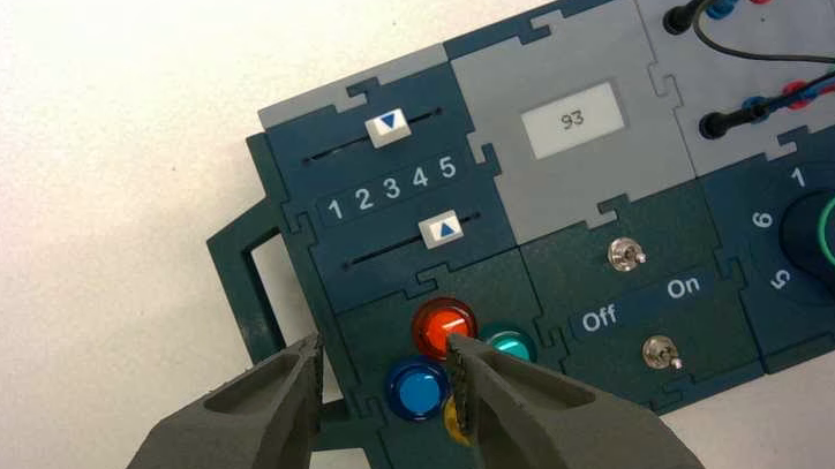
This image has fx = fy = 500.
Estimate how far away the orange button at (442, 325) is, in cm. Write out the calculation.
Real size ~ 3.1 cm
Endpoints: (418, 345), (467, 305)
Size in pixels = sqrt((467 - 418)**2 + (345 - 305)**2) = 63 px
Distance = focal length * real size / size in pixels = 500 * 3.1 / 63 = 24.6 cm
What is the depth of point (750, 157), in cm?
24.9
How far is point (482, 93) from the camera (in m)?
0.246
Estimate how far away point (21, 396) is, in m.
0.329
